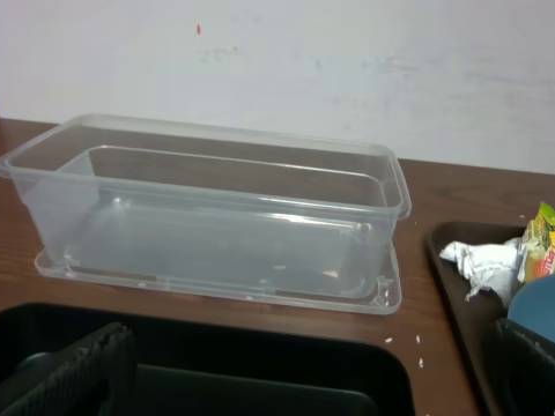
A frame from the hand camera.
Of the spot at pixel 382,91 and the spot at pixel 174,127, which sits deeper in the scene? The spot at pixel 382,91
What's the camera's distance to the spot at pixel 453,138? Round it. 58 centimeters
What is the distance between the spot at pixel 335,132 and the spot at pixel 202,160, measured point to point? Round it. 27 centimeters
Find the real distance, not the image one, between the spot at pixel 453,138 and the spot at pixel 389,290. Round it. 35 centimeters
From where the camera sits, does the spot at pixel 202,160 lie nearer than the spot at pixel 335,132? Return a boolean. True
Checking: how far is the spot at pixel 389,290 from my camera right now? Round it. 34 centimeters
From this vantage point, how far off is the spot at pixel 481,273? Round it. 33 centimeters
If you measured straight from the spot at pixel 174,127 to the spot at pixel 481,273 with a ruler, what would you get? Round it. 33 centimeters
